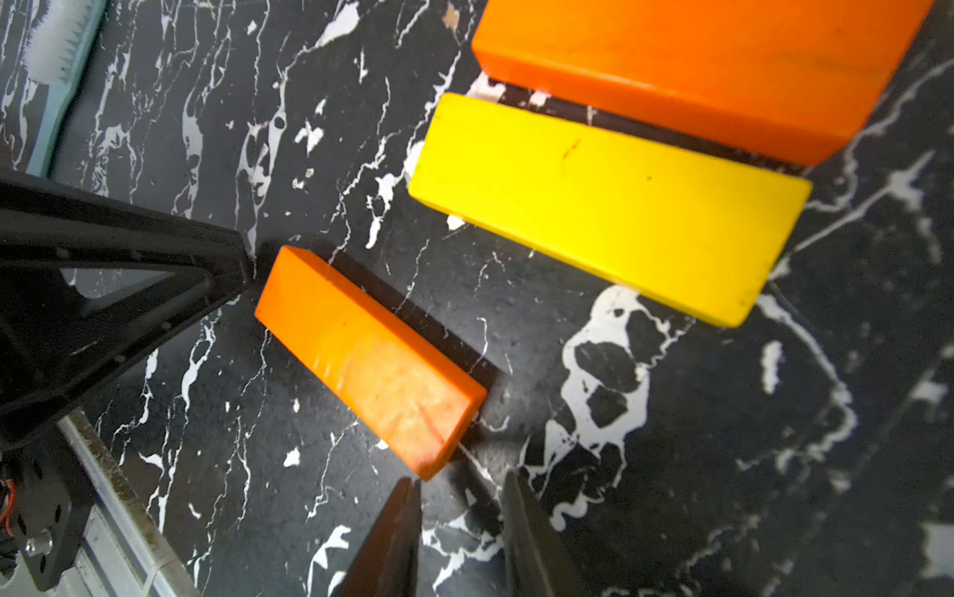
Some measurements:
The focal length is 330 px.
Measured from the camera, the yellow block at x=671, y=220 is 0.07 m away.
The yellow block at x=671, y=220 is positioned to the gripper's right.
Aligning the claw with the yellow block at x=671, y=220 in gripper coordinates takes 0.04 m to the right and 0.07 m up.
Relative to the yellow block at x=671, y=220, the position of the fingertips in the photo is lower.
